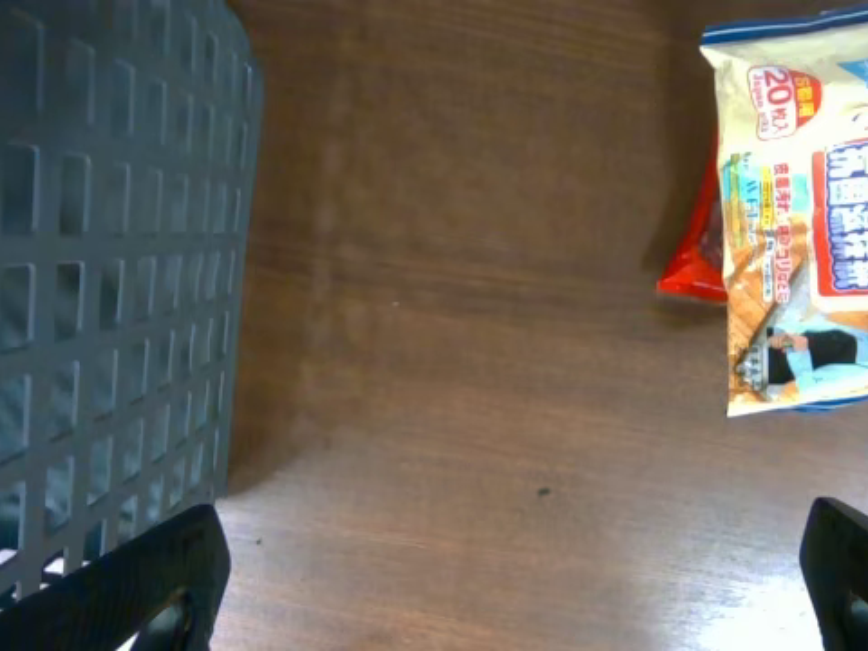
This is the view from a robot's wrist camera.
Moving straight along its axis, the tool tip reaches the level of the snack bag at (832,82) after 25 centimeters.
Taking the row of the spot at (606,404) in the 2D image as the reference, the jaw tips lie below it.
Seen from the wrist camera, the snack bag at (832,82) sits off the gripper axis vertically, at 5 centimeters up.
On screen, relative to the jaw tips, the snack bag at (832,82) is higher.
